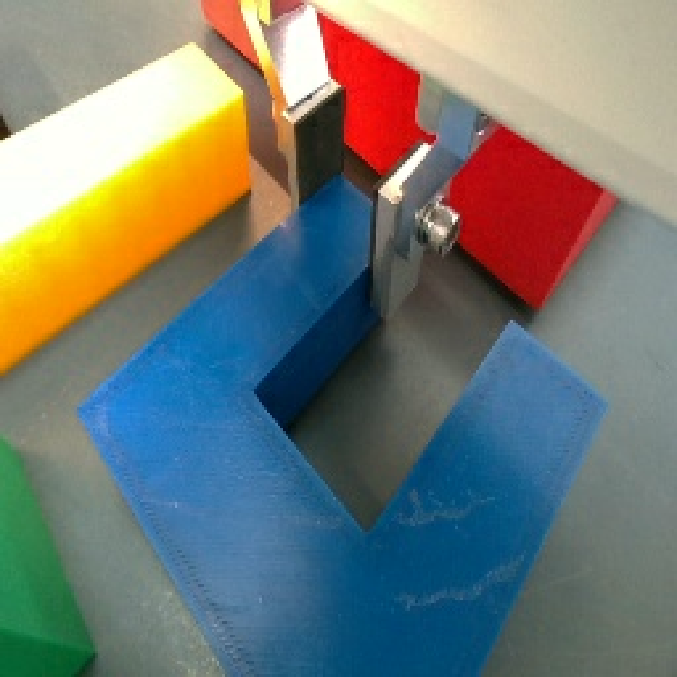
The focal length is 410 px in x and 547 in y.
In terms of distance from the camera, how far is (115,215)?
0.483 feet

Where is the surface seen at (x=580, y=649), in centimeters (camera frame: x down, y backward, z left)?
(6.7, -11.6, -7.1)

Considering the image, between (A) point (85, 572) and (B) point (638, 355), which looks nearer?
(A) point (85, 572)

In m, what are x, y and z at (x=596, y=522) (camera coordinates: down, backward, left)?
(0.045, -0.132, -0.085)

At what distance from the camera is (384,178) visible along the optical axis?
12.1cm

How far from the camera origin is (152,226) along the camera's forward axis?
0.529 ft

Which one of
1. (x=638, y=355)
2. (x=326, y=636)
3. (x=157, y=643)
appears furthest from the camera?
(x=638, y=355)

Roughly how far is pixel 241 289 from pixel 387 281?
0.05 meters

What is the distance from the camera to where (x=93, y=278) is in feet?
0.51

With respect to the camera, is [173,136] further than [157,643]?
Yes

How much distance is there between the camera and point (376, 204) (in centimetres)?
12.2

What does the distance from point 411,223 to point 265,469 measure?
0.07 meters

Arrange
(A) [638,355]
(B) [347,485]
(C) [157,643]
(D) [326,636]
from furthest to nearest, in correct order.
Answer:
(A) [638,355], (B) [347,485], (C) [157,643], (D) [326,636]

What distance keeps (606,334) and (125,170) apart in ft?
0.62

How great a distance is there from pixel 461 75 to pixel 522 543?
8.3 cm

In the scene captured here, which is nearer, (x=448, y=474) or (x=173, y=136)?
(x=448, y=474)

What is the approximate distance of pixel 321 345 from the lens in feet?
0.46

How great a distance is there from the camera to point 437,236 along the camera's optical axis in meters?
0.12

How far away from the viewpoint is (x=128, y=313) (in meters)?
0.16

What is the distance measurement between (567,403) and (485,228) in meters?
0.06

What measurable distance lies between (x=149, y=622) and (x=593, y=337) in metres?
0.17

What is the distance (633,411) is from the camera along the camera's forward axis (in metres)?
0.15

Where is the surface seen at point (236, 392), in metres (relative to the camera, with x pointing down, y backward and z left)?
(0.012, -0.118, 0.027)
